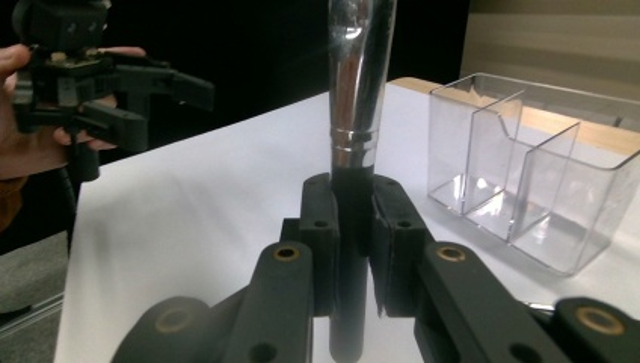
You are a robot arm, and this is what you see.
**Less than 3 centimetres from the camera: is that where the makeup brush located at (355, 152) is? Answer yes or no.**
No

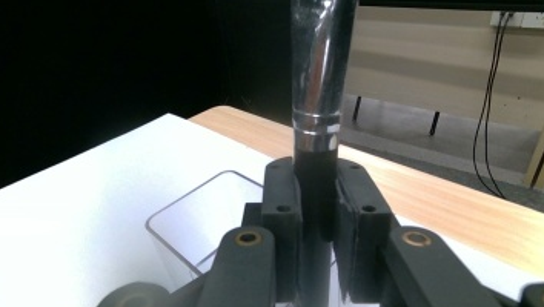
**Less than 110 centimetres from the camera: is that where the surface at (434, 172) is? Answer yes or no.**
No

